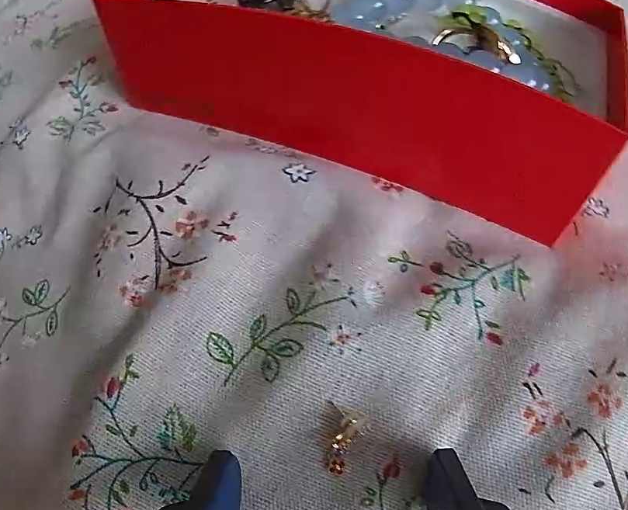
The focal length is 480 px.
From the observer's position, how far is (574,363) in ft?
0.388

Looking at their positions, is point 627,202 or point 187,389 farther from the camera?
point 627,202

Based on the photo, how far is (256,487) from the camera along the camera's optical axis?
11.2cm

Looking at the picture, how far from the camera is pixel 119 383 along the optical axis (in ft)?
0.409

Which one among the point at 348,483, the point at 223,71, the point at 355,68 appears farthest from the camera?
the point at 223,71

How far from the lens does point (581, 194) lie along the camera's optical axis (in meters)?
0.127

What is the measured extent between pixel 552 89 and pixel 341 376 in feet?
0.370

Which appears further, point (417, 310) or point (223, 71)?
point (223, 71)

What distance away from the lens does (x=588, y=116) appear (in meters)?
0.107

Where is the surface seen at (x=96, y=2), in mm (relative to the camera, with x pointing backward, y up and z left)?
(-147, 97, 80)

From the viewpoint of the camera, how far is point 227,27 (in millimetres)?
138

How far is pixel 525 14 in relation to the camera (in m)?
0.161

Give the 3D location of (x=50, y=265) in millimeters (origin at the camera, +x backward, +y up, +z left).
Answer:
(-149, 0, 92)

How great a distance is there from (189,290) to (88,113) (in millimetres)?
109

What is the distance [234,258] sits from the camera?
0.475 feet

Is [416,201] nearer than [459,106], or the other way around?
[459,106]

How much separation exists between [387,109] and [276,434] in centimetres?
9.9

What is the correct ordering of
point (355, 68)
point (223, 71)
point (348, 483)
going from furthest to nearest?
point (223, 71)
point (355, 68)
point (348, 483)

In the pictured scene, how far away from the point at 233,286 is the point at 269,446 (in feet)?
0.159

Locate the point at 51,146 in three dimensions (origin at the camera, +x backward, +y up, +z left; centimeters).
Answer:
(-17.6, 5.0, 10.9)

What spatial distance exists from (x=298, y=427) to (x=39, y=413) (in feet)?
0.260

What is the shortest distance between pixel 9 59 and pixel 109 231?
6.60 inches

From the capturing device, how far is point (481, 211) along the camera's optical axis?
0.152m
